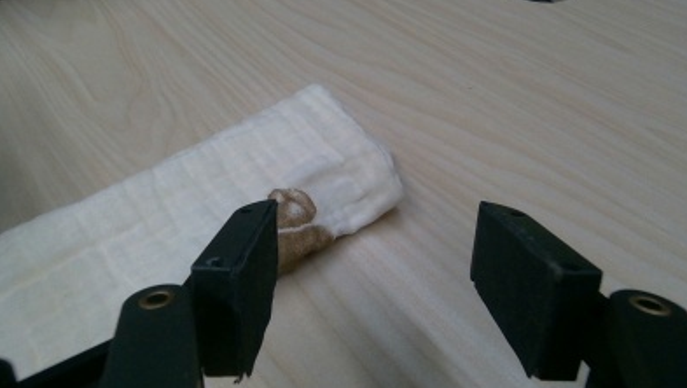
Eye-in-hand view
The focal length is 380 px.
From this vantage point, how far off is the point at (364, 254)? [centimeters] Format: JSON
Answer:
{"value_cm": 15.2}
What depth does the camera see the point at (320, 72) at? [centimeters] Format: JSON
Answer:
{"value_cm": 21.9}
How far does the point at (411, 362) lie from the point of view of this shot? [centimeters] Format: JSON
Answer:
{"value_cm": 12.9}
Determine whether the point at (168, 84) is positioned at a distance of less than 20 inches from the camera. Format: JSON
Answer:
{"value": true}
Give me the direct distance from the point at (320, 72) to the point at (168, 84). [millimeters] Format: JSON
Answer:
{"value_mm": 87}
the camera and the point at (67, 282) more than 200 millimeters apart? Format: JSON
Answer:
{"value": false}
